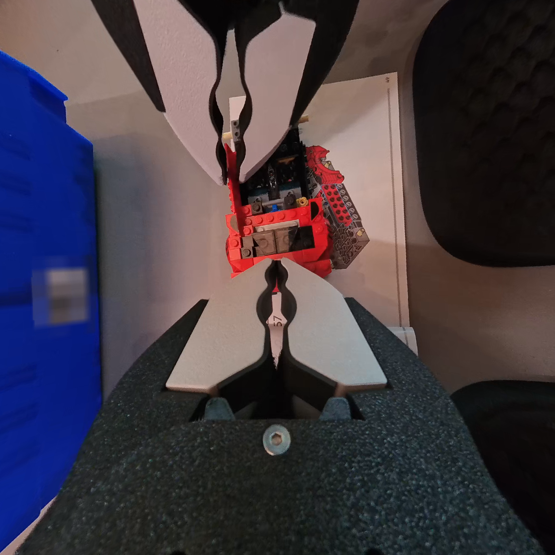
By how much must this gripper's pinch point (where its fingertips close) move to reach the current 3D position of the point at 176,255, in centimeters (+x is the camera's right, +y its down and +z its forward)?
(-8.5, -1.0, 5.2)

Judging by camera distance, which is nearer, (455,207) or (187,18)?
(187,18)

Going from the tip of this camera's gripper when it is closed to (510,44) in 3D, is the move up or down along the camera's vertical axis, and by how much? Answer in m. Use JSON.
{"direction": "up", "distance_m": 0.134}

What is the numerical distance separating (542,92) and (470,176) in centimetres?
6.1

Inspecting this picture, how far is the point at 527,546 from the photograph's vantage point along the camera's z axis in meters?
0.039

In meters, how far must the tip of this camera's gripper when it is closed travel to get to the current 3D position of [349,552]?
0.120

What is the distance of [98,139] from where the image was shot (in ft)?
0.697

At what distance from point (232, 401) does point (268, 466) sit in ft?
0.084

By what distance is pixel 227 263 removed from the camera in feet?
0.619

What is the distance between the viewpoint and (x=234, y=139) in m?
0.173

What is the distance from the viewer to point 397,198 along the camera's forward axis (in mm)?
167

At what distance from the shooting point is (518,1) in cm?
14.2

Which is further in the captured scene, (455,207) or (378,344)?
(455,207)

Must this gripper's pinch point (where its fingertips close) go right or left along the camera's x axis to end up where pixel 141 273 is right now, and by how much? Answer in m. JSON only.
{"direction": "left", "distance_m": 0.117}

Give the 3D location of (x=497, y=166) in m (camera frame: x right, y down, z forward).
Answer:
(0.135, -0.068, 0.142)

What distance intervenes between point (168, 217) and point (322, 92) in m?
0.158

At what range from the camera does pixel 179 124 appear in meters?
0.116

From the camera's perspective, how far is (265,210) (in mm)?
169

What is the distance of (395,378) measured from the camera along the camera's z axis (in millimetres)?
65

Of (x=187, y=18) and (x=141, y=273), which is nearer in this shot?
(x=187, y=18)

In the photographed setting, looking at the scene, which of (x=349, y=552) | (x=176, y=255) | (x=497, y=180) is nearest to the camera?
(x=349, y=552)

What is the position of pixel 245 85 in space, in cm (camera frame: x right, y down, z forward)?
(-1.5, -8.7, 10.5)

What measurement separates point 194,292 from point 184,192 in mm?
85

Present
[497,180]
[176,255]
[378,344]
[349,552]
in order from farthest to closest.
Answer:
[176,255], [497,180], [378,344], [349,552]

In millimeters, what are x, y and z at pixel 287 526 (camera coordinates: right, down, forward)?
(2, 42, 39)

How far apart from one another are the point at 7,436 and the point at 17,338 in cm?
5.4
